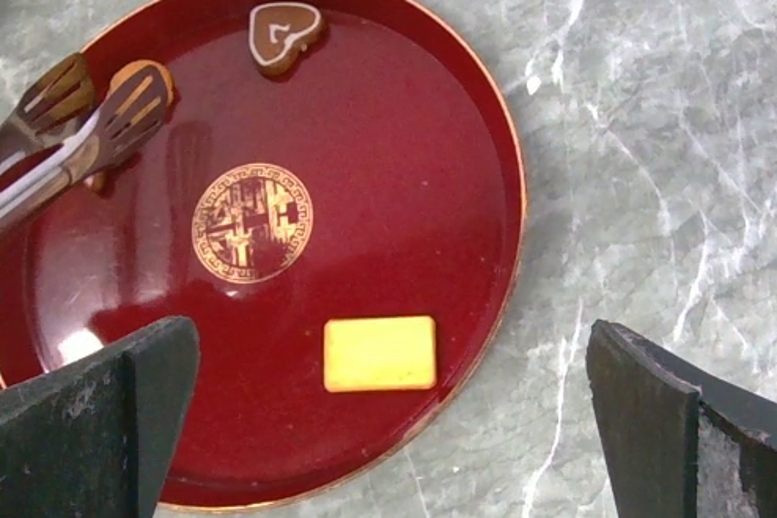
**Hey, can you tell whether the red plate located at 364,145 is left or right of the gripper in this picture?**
left

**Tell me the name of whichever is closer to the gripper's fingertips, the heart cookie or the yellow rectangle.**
yellow rectangle

